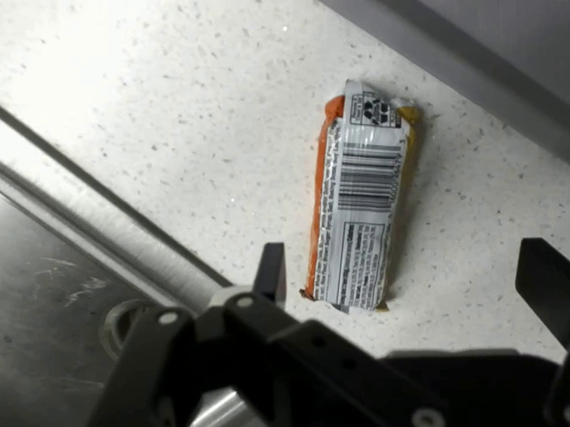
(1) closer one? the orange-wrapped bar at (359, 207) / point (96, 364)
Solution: Going with the orange-wrapped bar at (359, 207).
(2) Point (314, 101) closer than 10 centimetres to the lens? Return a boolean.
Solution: False
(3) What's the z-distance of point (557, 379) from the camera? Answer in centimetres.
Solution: I'd estimate 7.3 centimetres.
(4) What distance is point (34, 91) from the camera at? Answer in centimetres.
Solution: 22.1 centimetres from the camera.
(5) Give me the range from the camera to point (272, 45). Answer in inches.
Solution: I'd say 7.6 inches.
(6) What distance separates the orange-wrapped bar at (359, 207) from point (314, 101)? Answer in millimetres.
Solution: That's roughly 55 millimetres.
